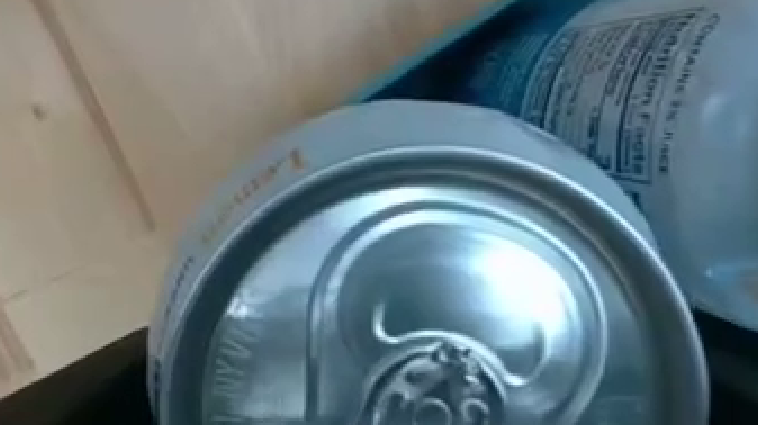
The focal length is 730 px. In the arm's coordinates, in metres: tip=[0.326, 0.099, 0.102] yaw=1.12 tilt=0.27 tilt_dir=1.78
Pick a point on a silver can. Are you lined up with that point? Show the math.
Silver can: at (428, 405)
Spot straight below the gripper: (403, 351)
Offset right in the image ≈ -0.007 m (measured in the arm's xy plane; from this camera angle, the point appears right of the landing spot)
Offset up in the image ≈ 0.005 m (measured in the arm's xy plane; from this camera angle, the point appears below the landing spot)
Image right, in the arm's axes = (cos(yaw), sin(yaw)) = (cos(1.12), sin(1.12)) = (0.436, 0.900)
Image up, in the arm's axes = (-sin(yaw), cos(yaw)) = (-0.900, 0.436)
Move = offset right × image right + offset up × image up = -0.007 × (0.436, 0.900) + 0.005 × (-0.900, 0.436) = (-0.008, -0.004) m
Target = tip + move = (0.326, 0.099) + (-0.008, -0.004) = (0.318, 0.095) m
Length of the move = √((-0.008)² + (-0.004)²) = 0.009 m
Lined up (within 0.02 m)? 0.009 < 0.02, so yes
